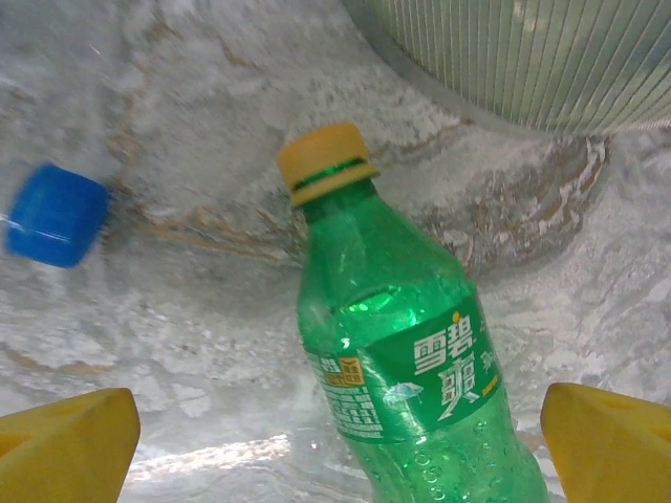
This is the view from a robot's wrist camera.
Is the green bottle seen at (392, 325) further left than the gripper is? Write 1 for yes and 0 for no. 0
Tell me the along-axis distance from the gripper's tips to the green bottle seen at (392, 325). 2.6 centimeters in the pointing direction.
